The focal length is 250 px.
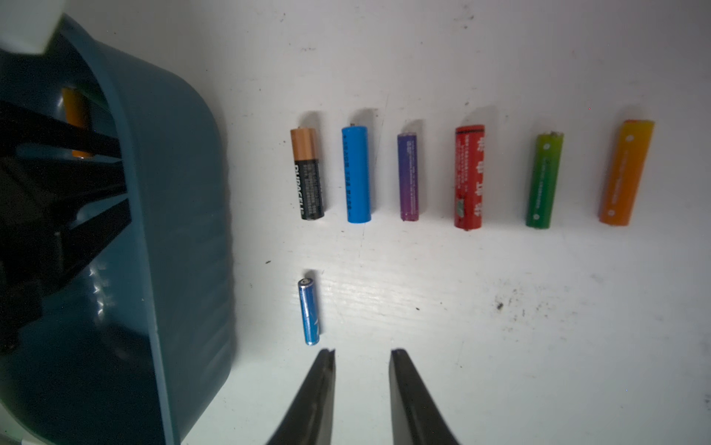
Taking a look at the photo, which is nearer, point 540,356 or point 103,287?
point 540,356

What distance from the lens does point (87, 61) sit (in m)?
0.094

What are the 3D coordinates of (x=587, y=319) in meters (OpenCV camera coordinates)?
(0.127, 0.050, 0.136)

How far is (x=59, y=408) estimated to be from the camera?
0.596 feet

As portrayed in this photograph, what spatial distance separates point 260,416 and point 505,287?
0.712ft

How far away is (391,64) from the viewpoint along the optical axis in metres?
0.128

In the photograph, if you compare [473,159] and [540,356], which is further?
[540,356]

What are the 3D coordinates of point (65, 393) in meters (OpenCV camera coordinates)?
(-0.218, 0.120, 0.187)

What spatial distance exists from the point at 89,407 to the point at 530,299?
12.39 inches

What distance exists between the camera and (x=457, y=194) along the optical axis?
0.415ft

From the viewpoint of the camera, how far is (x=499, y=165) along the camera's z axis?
0.128 m

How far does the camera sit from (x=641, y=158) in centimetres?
10.8

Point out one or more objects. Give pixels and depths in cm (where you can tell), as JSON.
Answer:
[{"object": "box", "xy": [184, 193]}, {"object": "copper-top battery", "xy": [306, 173], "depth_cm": 13.9}, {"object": "small blue battery", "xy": [308, 312], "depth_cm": 16.6}, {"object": "orange battery", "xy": [625, 173], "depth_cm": 11.1}]

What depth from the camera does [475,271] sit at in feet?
0.469

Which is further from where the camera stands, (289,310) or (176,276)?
(289,310)

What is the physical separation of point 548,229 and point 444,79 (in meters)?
0.089

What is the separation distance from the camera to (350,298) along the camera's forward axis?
6.51 inches

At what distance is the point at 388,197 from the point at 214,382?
168 millimetres
